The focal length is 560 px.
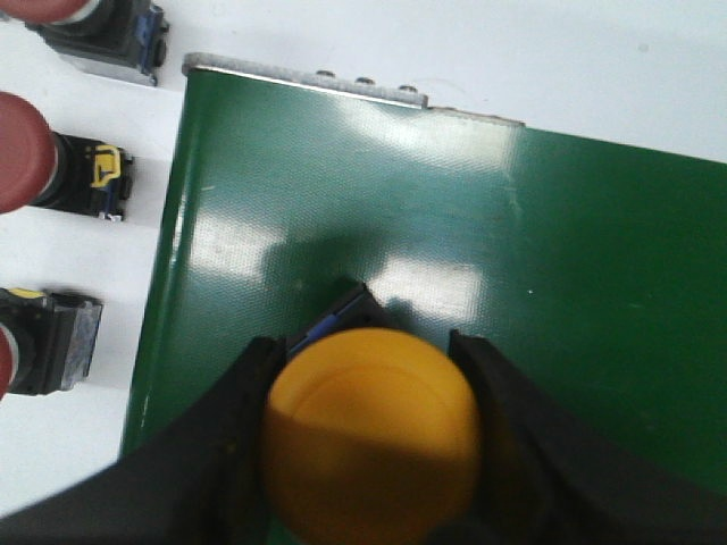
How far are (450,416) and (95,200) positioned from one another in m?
0.173

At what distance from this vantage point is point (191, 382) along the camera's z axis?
0.175m

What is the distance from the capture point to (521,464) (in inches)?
3.22

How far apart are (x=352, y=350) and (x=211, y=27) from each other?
198mm

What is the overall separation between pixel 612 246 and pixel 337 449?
0.414 ft

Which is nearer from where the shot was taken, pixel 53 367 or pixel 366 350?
pixel 366 350

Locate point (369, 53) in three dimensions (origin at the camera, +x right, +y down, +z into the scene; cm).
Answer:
(0.2, -8.7, 25.2)

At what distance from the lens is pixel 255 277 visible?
6.95 inches

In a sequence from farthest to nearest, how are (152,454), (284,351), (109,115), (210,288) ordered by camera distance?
(109,115), (210,288), (284,351), (152,454)

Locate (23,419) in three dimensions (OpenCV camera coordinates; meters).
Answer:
(-0.147, 0.074, 0.242)

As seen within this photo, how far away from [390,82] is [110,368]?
0.176 m

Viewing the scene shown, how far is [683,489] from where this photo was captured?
68 millimetres

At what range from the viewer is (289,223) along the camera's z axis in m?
0.178

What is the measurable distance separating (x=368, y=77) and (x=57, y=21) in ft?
0.407

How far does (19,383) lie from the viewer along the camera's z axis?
0.202 m

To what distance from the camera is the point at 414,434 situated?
0.315 feet

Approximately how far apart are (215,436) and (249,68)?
130 mm

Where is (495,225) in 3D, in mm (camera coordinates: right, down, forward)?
(42, -7, 180)

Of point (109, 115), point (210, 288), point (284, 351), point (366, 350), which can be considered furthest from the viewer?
point (109, 115)

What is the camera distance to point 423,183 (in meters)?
0.180

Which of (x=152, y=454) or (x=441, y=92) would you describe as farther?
(x=441, y=92)

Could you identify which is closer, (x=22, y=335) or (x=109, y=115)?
(x=22, y=335)

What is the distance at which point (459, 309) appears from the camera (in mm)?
179
